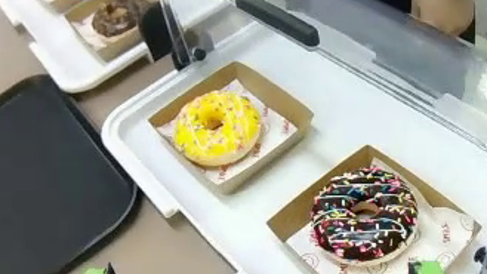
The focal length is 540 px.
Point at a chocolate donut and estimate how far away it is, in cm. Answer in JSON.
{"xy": [366, 211], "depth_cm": 46.1}
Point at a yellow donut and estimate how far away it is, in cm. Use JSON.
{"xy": [215, 126], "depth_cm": 57.9}
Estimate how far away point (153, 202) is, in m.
0.514
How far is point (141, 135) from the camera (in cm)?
60.2
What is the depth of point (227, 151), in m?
0.536
